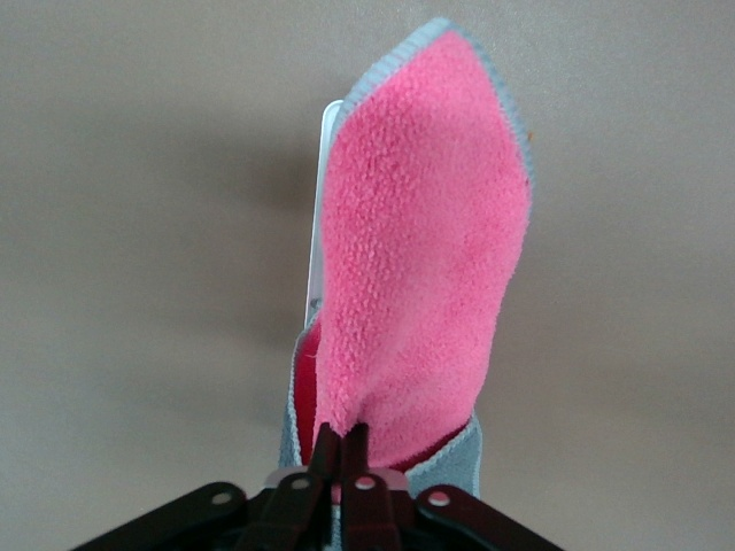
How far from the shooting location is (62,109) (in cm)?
24.3

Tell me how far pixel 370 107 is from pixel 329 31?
0.115m

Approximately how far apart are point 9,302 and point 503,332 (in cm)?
32.3

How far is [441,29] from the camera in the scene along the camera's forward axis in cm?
15.1

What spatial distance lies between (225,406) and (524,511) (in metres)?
0.246

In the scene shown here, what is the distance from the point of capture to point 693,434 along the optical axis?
1.049ft

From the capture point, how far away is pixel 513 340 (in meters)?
0.292

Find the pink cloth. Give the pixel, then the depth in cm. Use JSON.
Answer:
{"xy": [425, 253], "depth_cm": 15.6}

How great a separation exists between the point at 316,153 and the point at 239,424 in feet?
0.660

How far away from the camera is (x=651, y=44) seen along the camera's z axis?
227mm

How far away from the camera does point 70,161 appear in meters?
0.254

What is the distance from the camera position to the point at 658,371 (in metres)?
0.300

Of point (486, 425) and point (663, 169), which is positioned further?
point (486, 425)

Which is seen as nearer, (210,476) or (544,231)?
(544,231)

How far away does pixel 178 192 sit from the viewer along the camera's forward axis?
26.0 cm

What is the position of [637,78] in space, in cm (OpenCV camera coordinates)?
(14.1, -10.7, 23.3)

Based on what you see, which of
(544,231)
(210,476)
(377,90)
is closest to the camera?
(377,90)

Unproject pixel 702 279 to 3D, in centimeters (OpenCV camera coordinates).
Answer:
(20.6, -0.1, 27.5)
